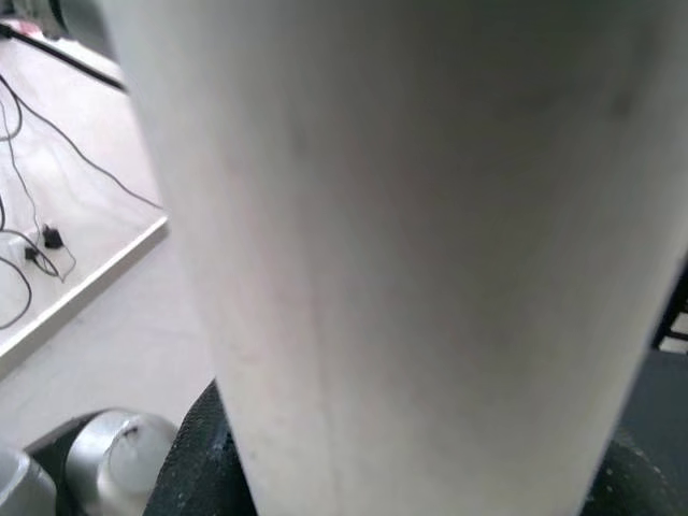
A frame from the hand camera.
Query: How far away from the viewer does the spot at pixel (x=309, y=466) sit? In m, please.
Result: 0.060
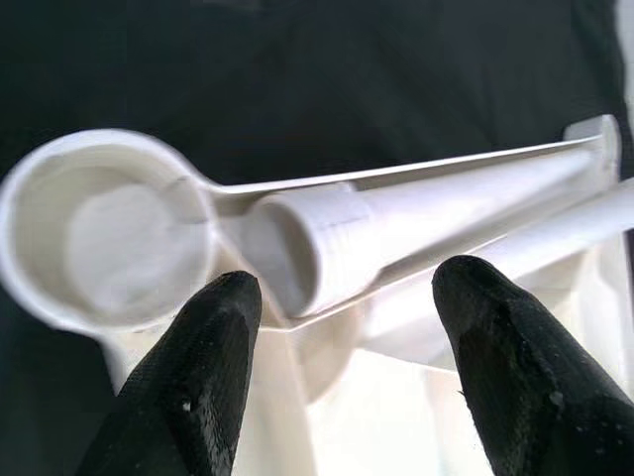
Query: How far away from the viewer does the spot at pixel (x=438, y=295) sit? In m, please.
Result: 0.102
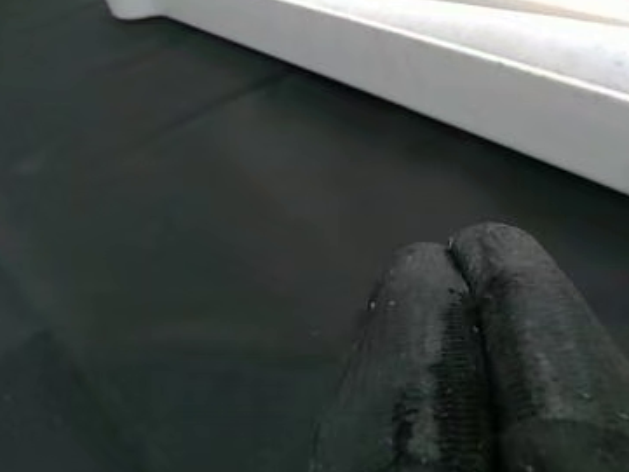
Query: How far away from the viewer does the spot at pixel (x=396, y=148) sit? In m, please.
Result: 0.275
